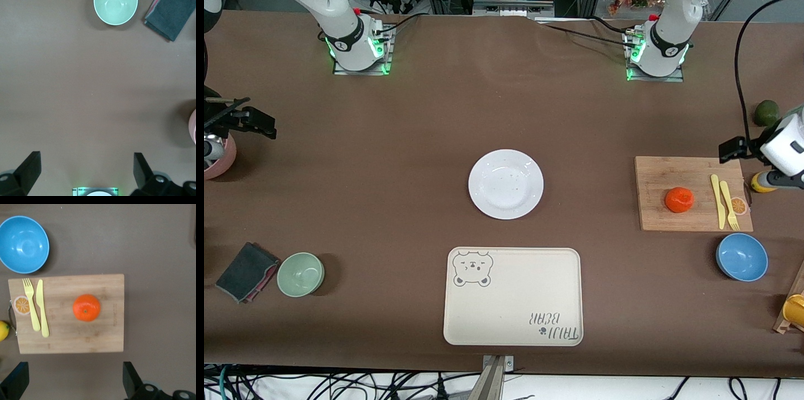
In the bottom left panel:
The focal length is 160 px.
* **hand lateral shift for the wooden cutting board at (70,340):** left by 0.038m
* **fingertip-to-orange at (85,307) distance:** 0.252m
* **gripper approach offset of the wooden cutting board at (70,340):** 0.322m
